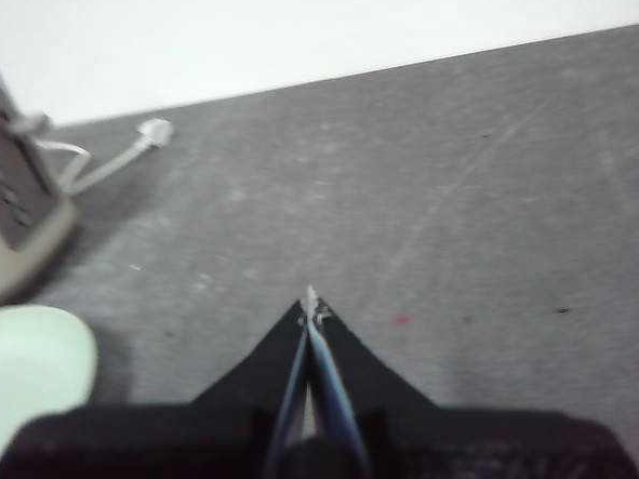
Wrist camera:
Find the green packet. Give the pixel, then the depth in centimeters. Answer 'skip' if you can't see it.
skip
